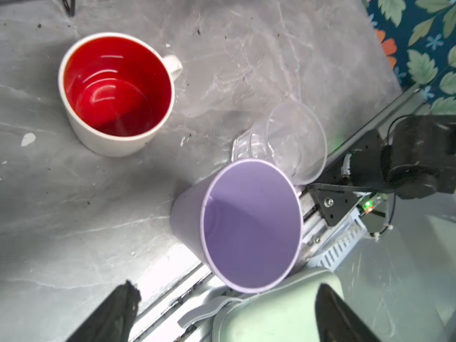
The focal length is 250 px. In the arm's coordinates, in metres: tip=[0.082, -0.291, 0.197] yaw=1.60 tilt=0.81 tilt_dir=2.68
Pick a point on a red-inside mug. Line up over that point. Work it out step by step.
Red-inside mug: pixel (116, 79)
Where the gripper would land: (139, 249)
Error right in the picture ≈ -0.038 m
Error up in the picture ≈ 0.157 m
Picture right, in the arm's axes = (cos(yaw), sin(yaw)) = (cos(1.60), sin(1.60)) = (-0.029, 1.000)
Picture up, in the arm's axes = (-sin(yaw), cos(yaw)) = (-1.000, -0.029)
Move = error right · picture right + error up · picture up = -0.038 · (-0.029, 1.000) + 0.157 · (-1.000, -0.029) = (-0.156, -0.043) m
New position = tip + move = (0.082, -0.291) + (-0.156, -0.043) = (-0.074, -0.334) m
Length of the move = √((-0.156)² + (-0.043)²) = 0.162 m
Lined up before moving (within 0.02 m)? 0.162 ≥ 0.02, so no
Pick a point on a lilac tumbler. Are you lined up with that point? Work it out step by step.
Lilac tumbler: pixel (243, 238)
Where the gripper would land: (139, 249)
Error right in the picture ≈ 0.085 m
Error up in the picture ≈ 0.011 m
Picture right, in the arm's axes = (cos(yaw), sin(yaw)) = (cos(1.60), sin(1.60)) = (-0.029, 1.000)
Picture up, in the arm's axes = (-sin(yaw), cos(yaw)) = (-1.000, -0.029)
Move = error right · picture right + error up · picture up = 0.085 · (-0.029, 1.000) + 0.011 · (-1.000, -0.029) = (-0.013, 0.085) m
New position = tip + move = (0.082, -0.291) + (-0.013, 0.085) = (0.069, -0.206) m
Length of the move = √((-0.013)² + 0.085²) = 0.086 m
Lined up (within 0.02 m)? 0.086 ≥ 0.02, so no
